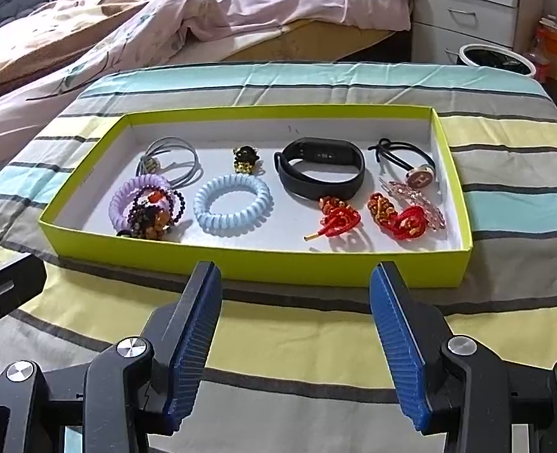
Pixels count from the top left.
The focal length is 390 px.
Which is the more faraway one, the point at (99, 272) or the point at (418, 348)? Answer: the point at (99, 272)
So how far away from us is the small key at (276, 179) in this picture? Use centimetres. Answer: not found
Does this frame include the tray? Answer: yes
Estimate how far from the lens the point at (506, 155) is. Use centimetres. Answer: 28.0 centimeters
